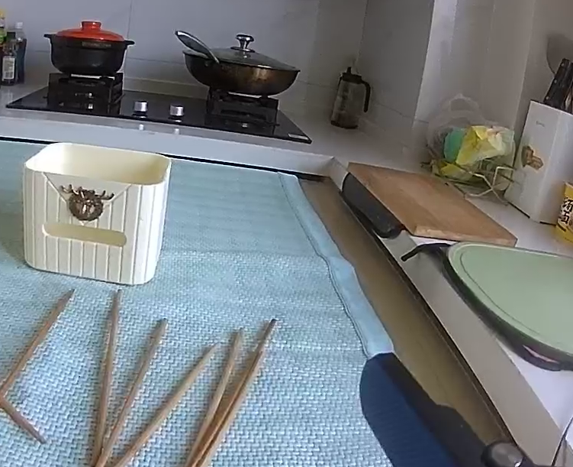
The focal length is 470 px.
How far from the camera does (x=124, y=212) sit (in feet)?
1.59

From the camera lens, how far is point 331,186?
1079 mm

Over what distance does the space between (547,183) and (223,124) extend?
79.7cm

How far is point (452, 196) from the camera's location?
895 mm

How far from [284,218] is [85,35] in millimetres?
743

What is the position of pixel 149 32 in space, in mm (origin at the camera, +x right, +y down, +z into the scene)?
(-427, -664, 1396)

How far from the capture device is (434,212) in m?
0.76

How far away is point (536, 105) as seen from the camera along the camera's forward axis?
3.153 feet

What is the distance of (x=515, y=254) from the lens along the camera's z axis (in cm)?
68.6

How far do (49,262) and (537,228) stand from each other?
0.94 m

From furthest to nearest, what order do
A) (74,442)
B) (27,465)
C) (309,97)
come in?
(309,97), (74,442), (27,465)

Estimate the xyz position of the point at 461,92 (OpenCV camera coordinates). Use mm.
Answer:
(481, -356, 1152)

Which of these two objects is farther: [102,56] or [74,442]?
[102,56]

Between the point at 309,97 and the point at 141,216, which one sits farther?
the point at 309,97

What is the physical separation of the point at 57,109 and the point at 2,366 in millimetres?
857

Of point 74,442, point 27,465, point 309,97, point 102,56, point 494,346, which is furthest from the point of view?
point 309,97

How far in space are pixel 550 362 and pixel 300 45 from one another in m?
1.34

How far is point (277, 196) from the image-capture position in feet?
3.00

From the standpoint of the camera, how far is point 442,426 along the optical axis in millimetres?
89

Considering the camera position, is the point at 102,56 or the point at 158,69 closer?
the point at 102,56

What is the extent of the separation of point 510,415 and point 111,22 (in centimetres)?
150.6

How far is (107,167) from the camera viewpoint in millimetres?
579

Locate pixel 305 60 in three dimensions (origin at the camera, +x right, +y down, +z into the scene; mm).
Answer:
(84, -580, 1530)
